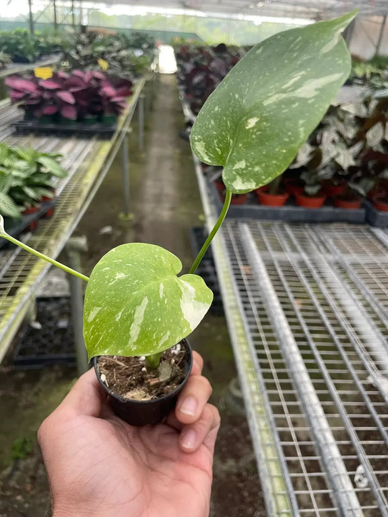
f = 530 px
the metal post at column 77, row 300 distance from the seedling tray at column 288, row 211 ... 0.7 m
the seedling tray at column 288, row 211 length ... 0.5 m
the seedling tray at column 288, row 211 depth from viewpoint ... 1.7 m
